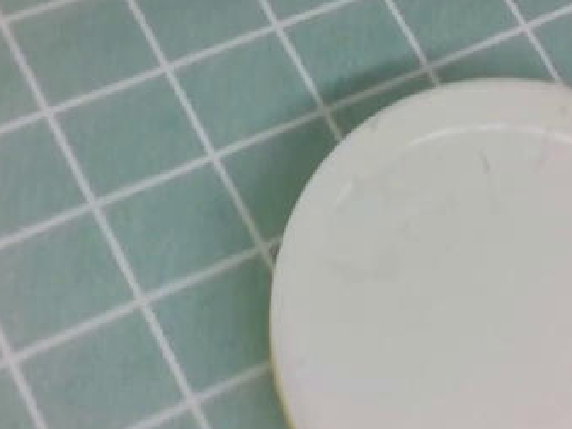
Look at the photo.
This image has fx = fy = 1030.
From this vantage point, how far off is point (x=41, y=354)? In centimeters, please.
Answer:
37.9 centimeters
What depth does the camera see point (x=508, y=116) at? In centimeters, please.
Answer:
41.3 centimeters
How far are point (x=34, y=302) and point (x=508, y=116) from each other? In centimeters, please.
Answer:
19.7 centimeters
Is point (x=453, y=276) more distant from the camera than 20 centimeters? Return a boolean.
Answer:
true
